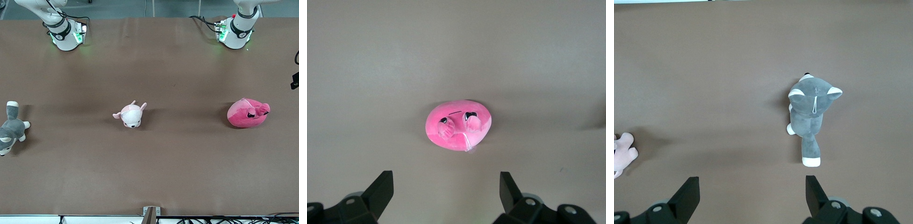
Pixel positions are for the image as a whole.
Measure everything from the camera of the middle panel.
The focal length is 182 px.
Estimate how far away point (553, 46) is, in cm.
55.7
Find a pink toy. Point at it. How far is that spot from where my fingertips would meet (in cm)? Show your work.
Where the fingertips would meet: at (446, 182), depth ≈ 16.4 cm
Pink toy: at (458, 124), depth ≈ 44.8 cm
Forward = object depth − fingertip depth = 44.8 − 16.4 = 28.4 cm
Right of the fingertips ≈ 1.1 cm
Down from the fingertips ≈ -3.6 cm
Distance = √(forward² + right² + down²) = √(28.4² + 1.1² + (-3.6)²) = 28.6 cm
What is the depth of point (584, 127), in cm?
60.9
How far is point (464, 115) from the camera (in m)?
0.440
